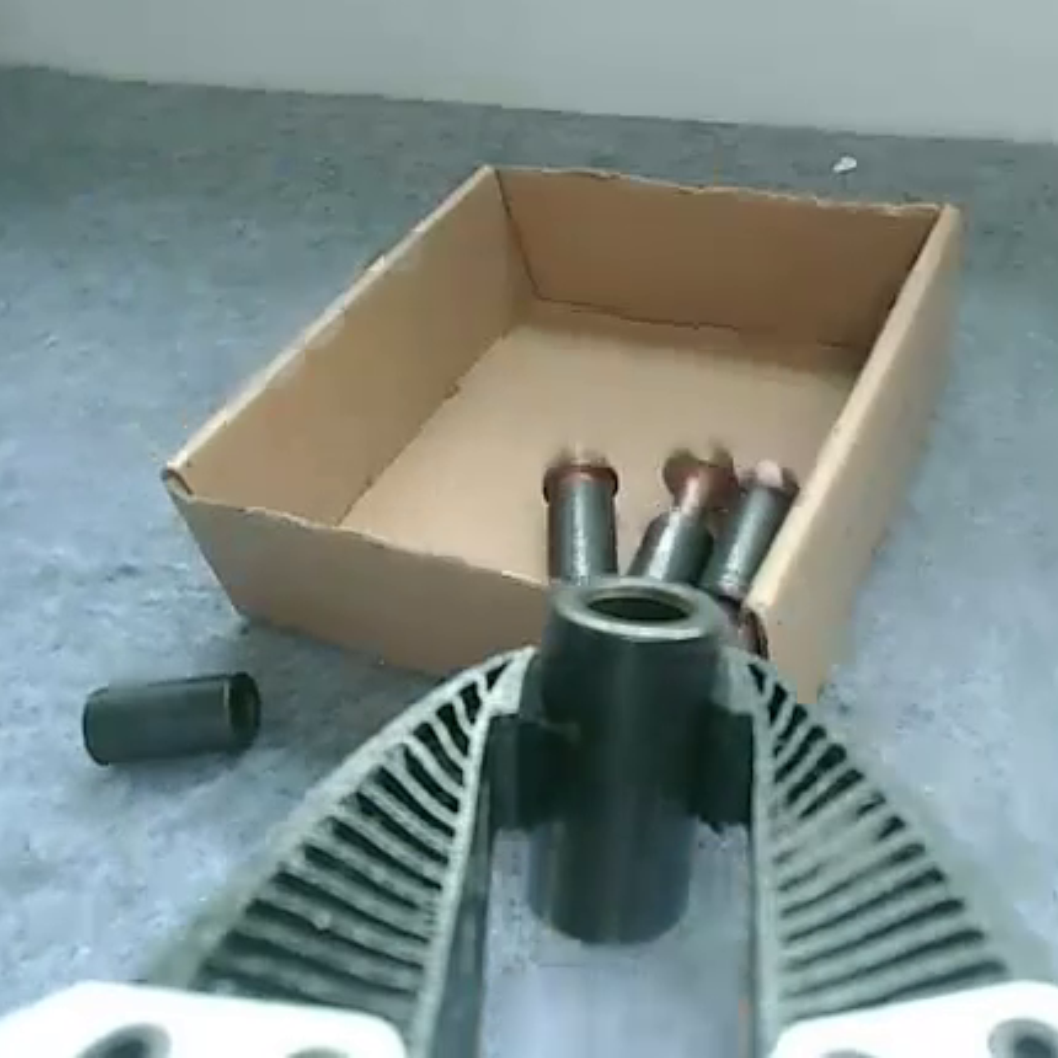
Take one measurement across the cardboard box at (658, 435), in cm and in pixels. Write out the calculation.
True size ≈ 17.1 cm
Opposite edges: (239, 395), (910, 460)
Apparent size = √((910 - 239)² + (460 - 395)²) = 674 px
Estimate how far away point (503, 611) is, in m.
0.234
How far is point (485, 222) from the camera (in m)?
0.353
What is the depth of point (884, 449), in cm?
26.7
